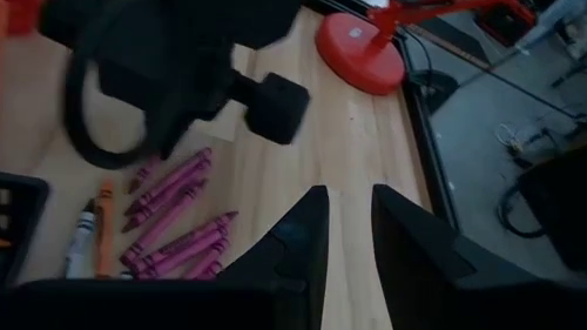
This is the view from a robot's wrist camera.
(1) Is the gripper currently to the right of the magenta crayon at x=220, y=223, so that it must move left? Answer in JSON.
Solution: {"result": true}
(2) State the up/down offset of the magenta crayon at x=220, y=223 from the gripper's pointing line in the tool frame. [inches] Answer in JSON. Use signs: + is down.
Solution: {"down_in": 5}
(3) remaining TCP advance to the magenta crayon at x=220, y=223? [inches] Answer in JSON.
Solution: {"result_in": 6}
